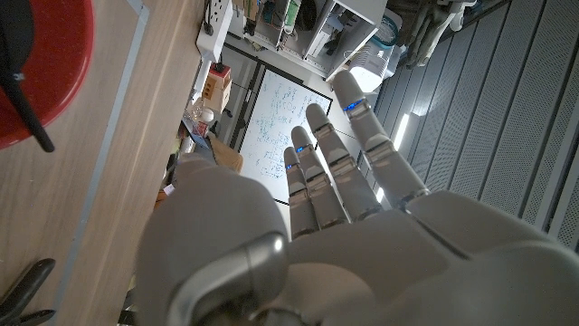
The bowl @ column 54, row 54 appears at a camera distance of 0.167m.
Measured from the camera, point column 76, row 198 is 0.291m away.
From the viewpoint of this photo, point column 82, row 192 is 0.298m away.
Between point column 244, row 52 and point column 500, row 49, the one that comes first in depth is point column 500, row 49.
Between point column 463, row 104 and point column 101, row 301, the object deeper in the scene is point column 463, row 104.
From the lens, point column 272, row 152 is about 2.182m away.
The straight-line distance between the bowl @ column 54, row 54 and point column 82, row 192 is 0.209m.
